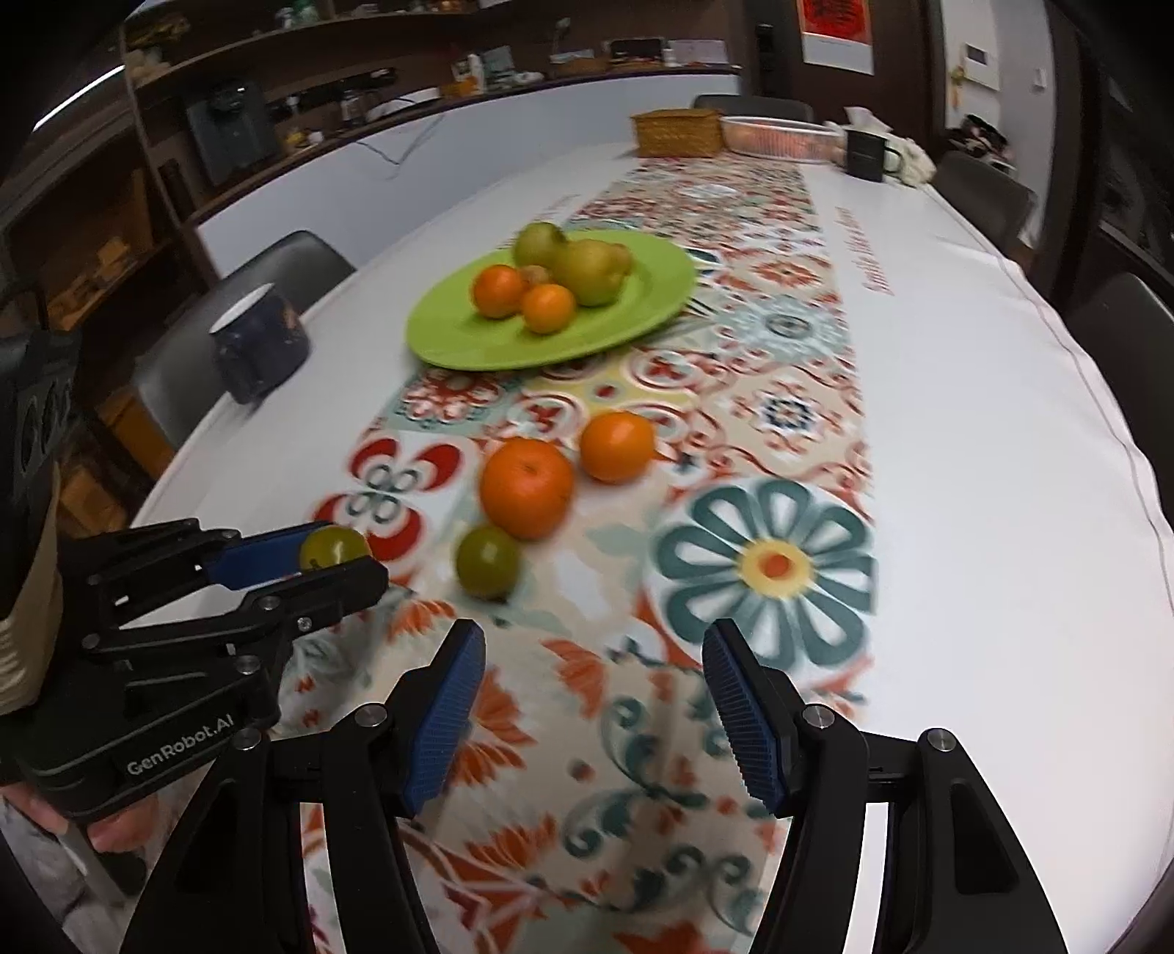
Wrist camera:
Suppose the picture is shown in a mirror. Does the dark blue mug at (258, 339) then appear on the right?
Yes.

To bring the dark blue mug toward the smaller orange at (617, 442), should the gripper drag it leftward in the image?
No.

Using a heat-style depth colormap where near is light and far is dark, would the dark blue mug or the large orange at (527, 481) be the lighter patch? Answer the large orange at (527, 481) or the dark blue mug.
The large orange.

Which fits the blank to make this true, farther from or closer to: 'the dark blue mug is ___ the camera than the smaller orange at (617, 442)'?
Farther from.

